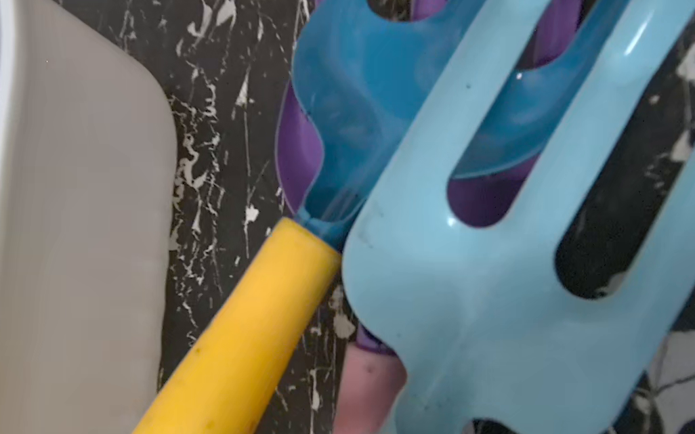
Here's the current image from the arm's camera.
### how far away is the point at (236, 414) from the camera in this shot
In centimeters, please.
Close to 9.6 cm.

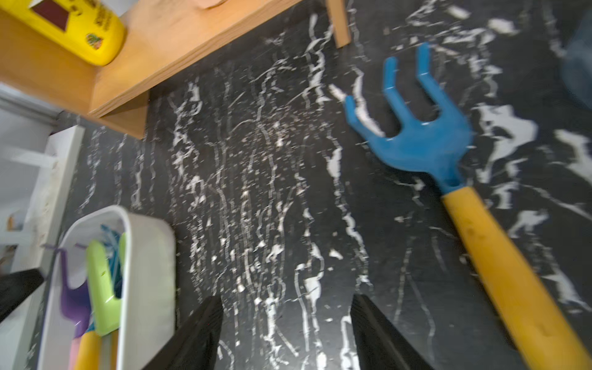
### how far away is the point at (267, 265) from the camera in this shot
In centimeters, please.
Close to 21.5 cm.

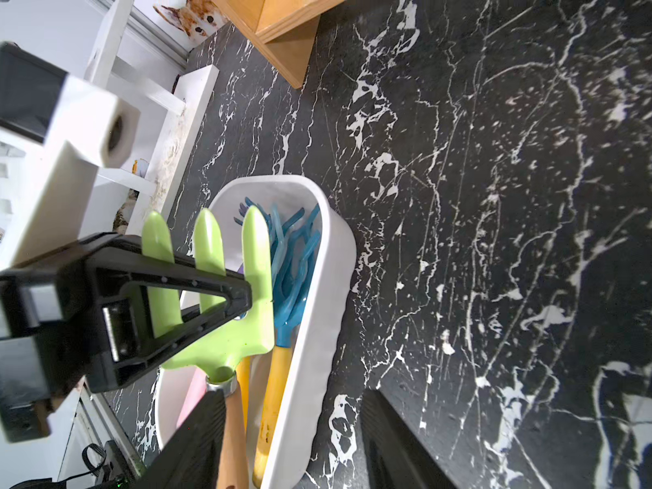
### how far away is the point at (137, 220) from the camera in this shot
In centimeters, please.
Close to 53.5 cm.

